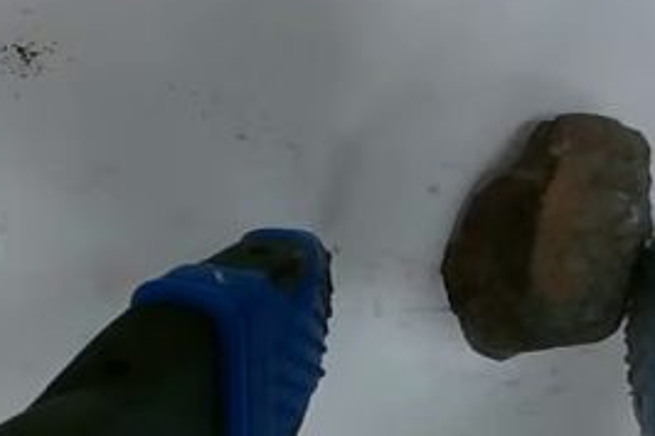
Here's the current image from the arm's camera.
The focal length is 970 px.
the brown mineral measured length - 1.3 in
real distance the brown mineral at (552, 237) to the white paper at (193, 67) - 1.8 in
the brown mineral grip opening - 0.9 in
